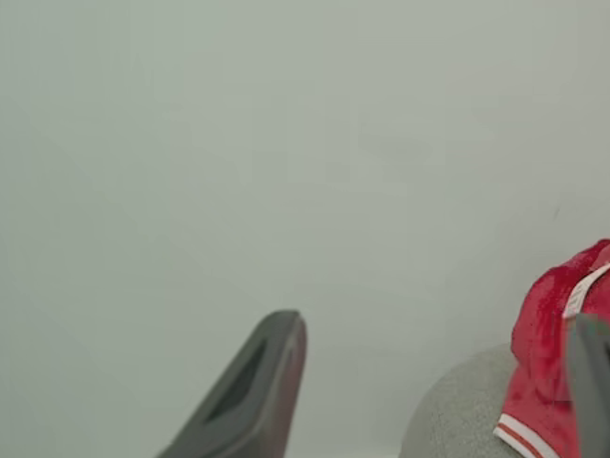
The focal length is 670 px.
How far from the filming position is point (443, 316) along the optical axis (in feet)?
2.278

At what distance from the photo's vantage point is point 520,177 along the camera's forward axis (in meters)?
0.638

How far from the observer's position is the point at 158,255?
68.9cm

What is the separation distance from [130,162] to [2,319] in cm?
21.4

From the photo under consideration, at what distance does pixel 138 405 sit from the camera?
0.748 m

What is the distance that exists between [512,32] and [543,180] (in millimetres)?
145

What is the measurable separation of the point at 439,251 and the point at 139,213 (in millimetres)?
290

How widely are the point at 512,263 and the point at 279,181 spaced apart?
9.83 inches

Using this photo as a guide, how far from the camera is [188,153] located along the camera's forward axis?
0.654m

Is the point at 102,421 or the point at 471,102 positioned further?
the point at 102,421

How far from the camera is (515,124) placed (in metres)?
0.621

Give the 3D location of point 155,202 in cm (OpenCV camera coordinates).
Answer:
(-13.6, -2.3, 67.1)

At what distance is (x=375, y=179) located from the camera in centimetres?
64.9

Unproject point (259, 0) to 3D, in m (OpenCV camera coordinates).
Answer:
(-0.036, -0.194, 0.605)

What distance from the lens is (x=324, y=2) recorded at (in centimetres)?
60.2

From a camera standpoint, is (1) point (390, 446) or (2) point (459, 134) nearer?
(2) point (459, 134)

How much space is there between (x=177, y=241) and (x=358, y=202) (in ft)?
0.588

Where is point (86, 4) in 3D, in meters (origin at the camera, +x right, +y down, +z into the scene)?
(-0.177, -0.185, 0.618)

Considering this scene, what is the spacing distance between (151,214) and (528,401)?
0.430 metres

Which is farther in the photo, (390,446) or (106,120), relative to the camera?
(390,446)

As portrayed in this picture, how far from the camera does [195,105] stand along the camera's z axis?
0.639 meters
